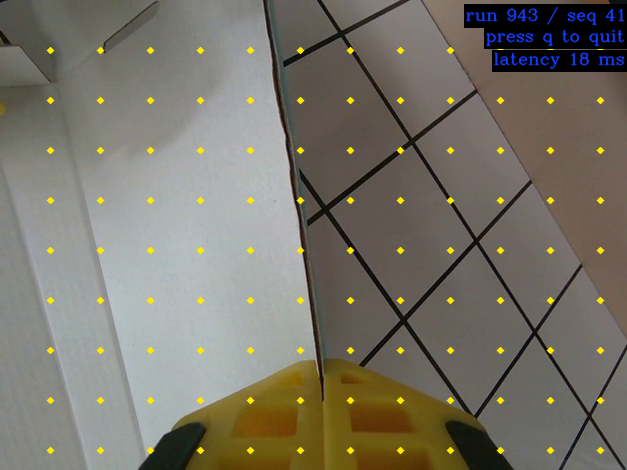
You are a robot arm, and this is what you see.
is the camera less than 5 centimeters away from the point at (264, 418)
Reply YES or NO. NO
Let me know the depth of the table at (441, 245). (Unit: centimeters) approx. 30.8 centimeters
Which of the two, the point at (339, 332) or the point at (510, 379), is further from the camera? the point at (510, 379)
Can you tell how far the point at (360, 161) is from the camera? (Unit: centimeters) approx. 28.8 centimeters
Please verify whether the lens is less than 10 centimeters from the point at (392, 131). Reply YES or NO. NO
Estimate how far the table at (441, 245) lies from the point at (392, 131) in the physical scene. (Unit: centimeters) approx. 9.8 centimeters
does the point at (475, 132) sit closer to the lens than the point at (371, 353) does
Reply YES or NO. NO
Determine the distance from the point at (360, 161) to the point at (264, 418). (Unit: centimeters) approx. 23.9 centimeters
